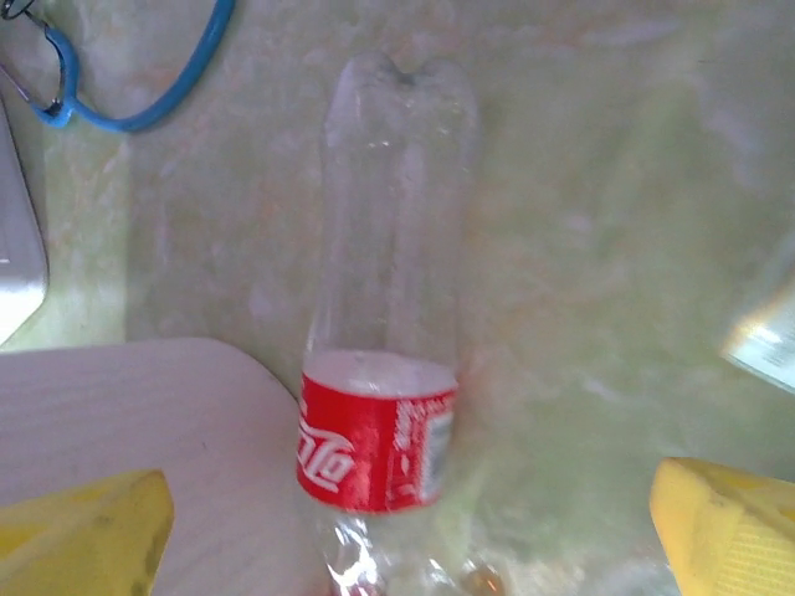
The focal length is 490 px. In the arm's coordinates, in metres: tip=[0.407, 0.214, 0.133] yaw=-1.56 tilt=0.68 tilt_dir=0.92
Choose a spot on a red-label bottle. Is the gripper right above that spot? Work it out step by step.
Red-label bottle: at (379, 441)
Where the gripper would land: (568, 377)
Offset right in the image: about -0.051 m
Offset up in the image: about -0.016 m
Image right, in the arm's axes = (cos(yaw), sin(yaw)) = (cos(-1.56), sin(-1.56)) = (0.011, -1.000)
Image up, in the arm's axes = (-sin(yaw), cos(yaw)) = (1.000, 0.011)
Move = offset right * image right + offset up * image up = -0.051 * (0.011, -1.000) + (-0.016) * (1.000, 0.011) = (-0.017, 0.051) m
Goal = tip + move = (0.407, 0.214) + (-0.017, 0.051) = (0.390, 0.265) m
Length of the move = sqrt((-0.017)^2 + 0.051^2) = 0.054 m
Lined up (within 0.02 m)? 0.054 >= 0.02, so no
